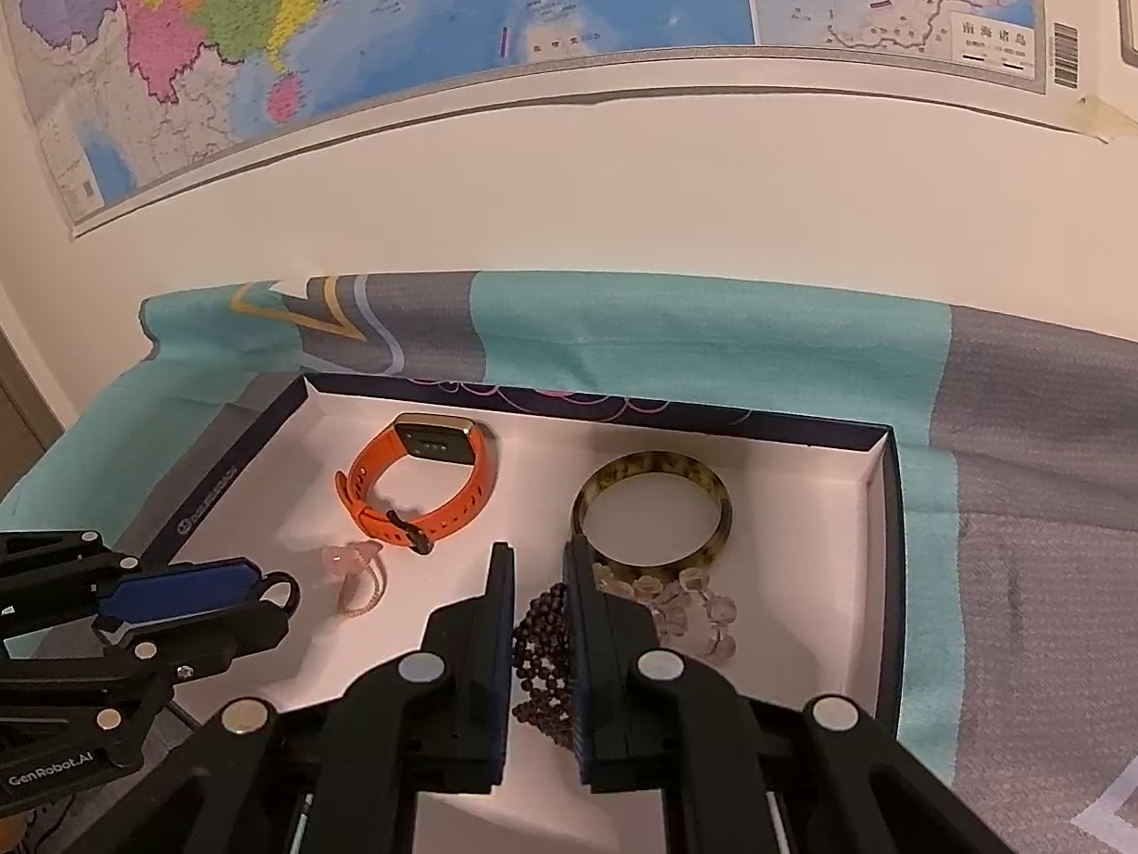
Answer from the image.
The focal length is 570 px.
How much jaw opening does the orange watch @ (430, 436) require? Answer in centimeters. 6.7 cm.
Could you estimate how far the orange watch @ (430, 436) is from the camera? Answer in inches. 10.1 in.
